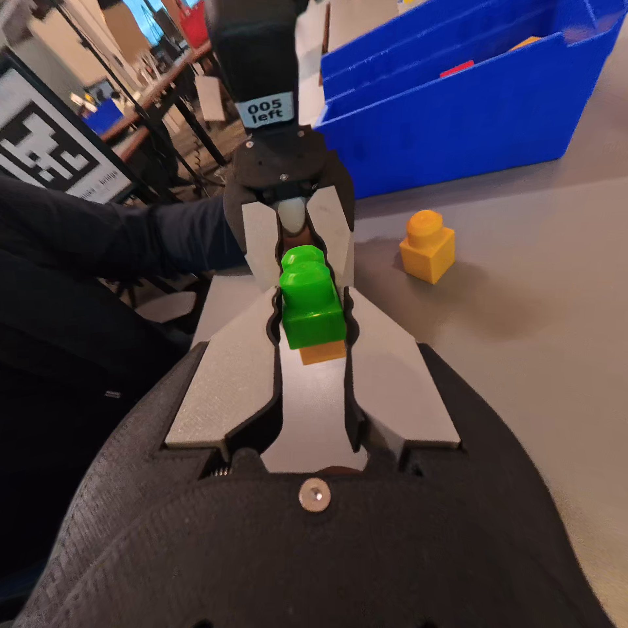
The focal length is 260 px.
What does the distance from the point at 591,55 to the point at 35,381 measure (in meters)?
0.55

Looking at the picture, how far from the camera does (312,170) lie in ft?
0.64

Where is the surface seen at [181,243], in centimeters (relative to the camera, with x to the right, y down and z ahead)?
(-19.2, -10.1, 38.1)

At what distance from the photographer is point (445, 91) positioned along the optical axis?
0.22 meters

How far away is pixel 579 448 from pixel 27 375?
0.47 m

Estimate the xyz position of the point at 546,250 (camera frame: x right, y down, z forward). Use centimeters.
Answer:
(18.4, -5.0, 20.9)

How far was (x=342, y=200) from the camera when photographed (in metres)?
0.19

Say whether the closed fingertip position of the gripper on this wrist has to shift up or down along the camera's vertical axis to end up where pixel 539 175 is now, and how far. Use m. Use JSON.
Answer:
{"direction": "up", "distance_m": 0.115}

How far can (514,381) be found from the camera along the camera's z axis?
0.570ft

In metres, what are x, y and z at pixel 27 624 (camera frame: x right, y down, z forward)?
(-0.043, 0.046, 0.039)

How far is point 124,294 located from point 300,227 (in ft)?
7.85

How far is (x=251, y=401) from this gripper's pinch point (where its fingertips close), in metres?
0.09

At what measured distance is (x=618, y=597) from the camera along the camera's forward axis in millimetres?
117

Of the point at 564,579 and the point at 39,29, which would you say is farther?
the point at 39,29

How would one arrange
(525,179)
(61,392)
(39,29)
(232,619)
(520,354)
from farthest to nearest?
(39,29) > (61,392) > (525,179) > (520,354) > (232,619)

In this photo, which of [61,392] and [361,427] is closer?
[361,427]

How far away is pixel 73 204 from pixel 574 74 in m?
0.53

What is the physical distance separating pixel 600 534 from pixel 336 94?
21.47 inches

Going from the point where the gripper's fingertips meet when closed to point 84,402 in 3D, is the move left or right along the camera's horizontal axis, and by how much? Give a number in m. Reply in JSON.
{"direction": "left", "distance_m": 0.267}

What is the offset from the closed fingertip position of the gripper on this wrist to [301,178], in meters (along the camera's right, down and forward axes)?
(-0.009, -0.085, 0.042)

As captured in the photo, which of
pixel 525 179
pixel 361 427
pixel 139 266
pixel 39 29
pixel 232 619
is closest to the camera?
pixel 232 619

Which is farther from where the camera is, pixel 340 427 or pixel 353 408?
pixel 340 427

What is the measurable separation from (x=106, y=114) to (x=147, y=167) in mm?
417

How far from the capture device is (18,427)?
0.852 feet

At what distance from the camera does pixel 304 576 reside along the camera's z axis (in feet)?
0.13

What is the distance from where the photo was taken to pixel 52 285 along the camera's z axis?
0.31 m

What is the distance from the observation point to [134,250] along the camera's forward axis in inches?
15.38
